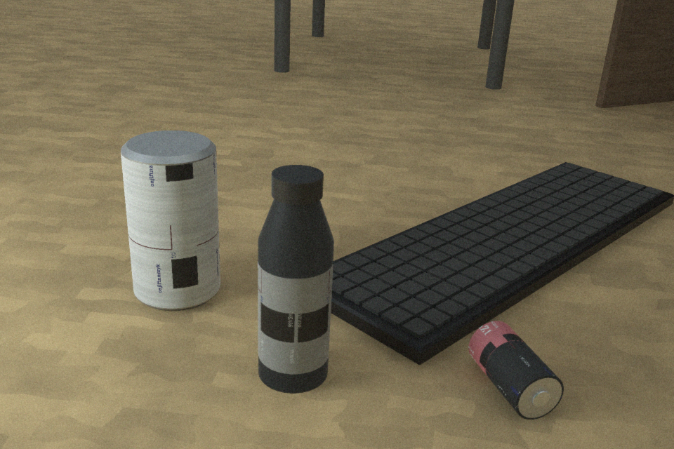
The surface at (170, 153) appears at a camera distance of 466 millimetres.
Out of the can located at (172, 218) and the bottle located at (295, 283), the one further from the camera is the can.
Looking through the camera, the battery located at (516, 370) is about 417 millimetres away.
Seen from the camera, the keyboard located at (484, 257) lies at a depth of 579 millimetres.
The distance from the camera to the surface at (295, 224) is 390 millimetres.
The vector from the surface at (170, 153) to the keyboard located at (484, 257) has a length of 274 millimetres.
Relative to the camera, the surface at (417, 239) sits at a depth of 603 millimetres.
